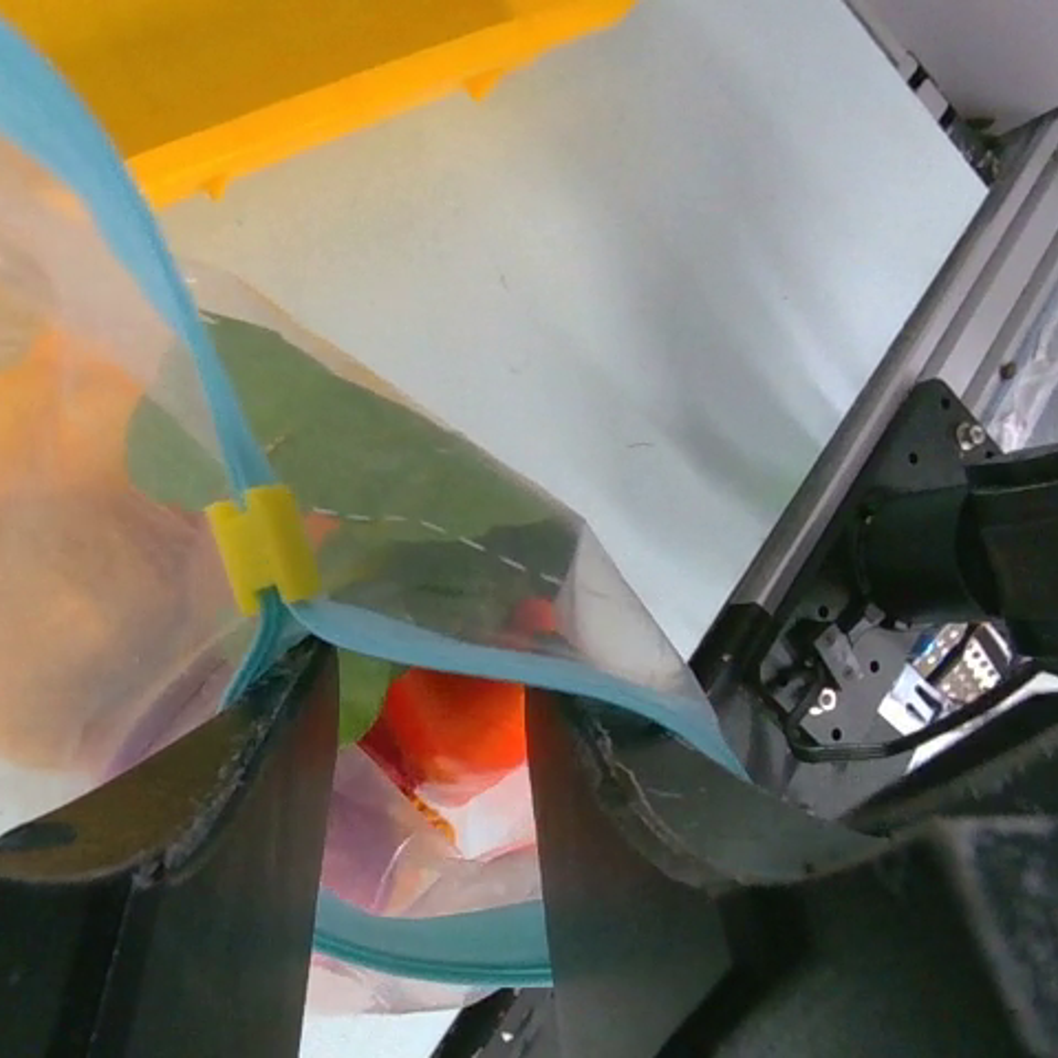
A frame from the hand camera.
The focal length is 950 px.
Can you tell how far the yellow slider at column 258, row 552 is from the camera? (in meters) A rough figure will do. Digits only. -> 0.12
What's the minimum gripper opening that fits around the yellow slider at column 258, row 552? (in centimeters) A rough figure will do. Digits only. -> 1
